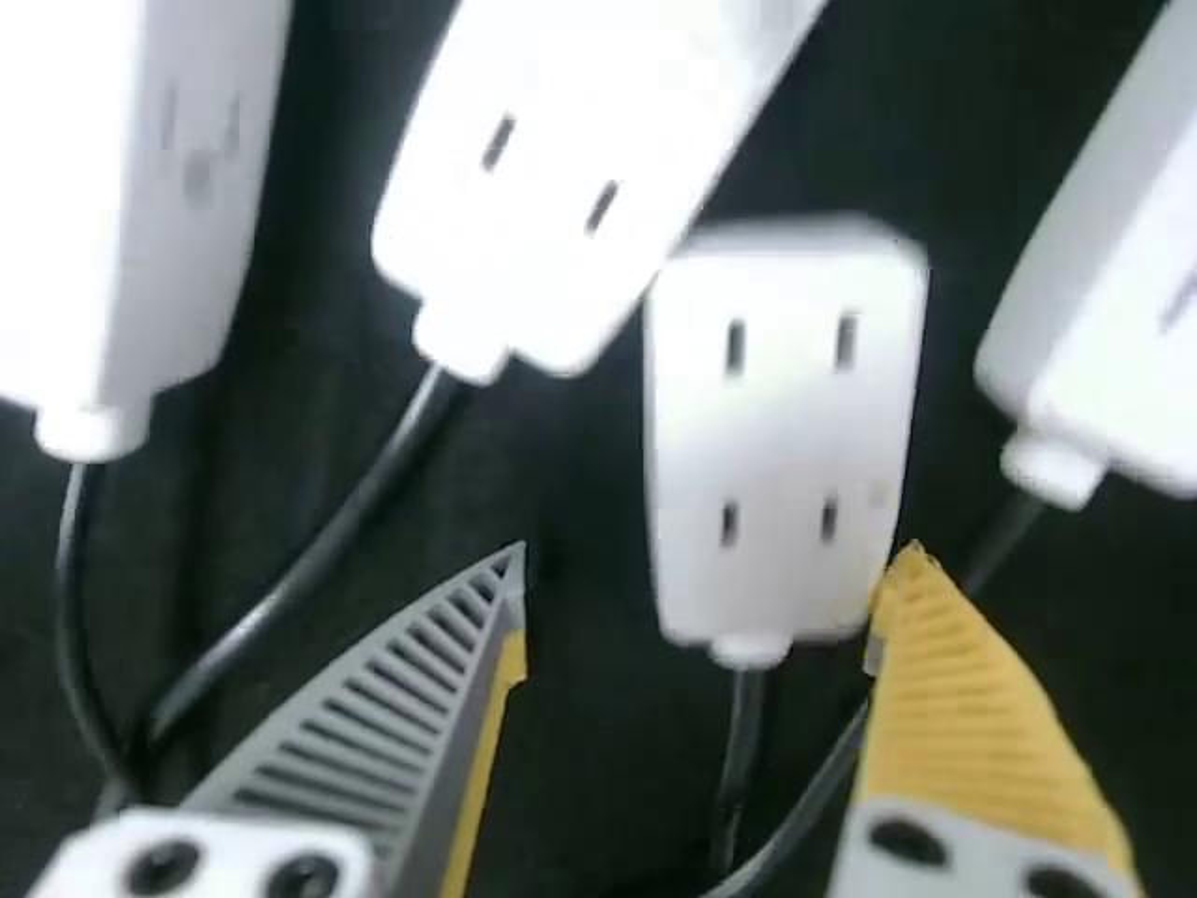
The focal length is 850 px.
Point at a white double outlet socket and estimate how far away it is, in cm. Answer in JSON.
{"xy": [786, 431], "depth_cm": 10.9}
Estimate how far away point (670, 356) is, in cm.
10.4
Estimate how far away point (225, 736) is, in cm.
13.9
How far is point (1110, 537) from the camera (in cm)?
12.9
